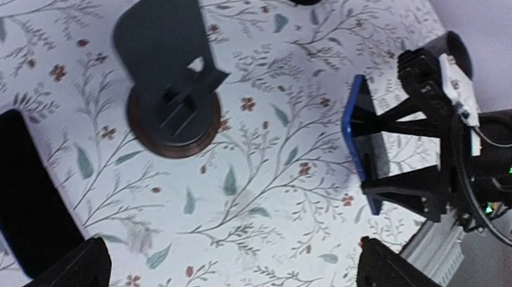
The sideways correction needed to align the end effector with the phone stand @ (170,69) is 41 millimetres left.
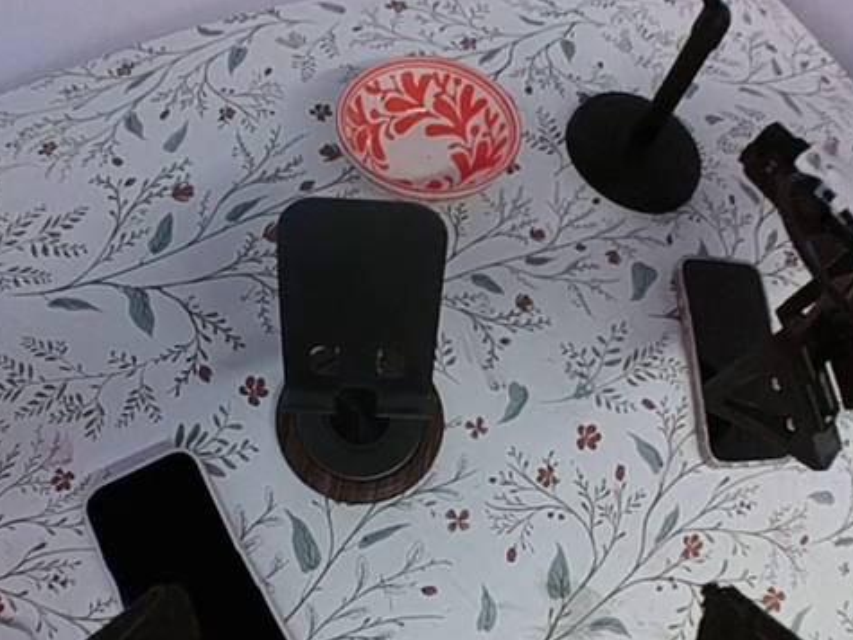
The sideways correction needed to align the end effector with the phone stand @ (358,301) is 35 millimetres left.
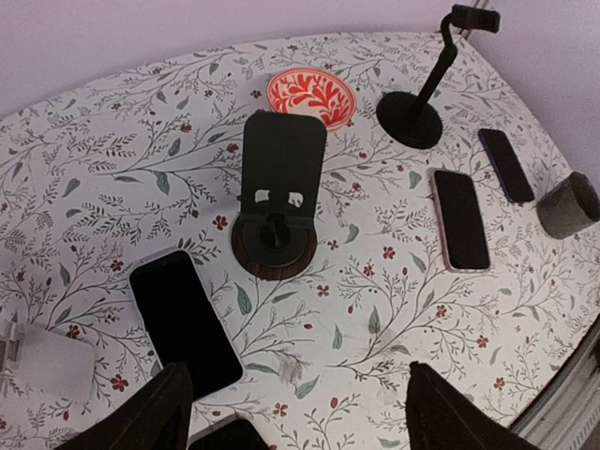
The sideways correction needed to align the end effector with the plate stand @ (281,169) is 14 millimetres left.
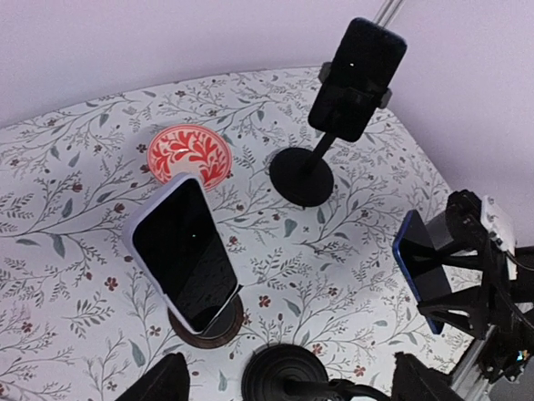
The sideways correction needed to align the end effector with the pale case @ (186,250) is 80 millimetres left.
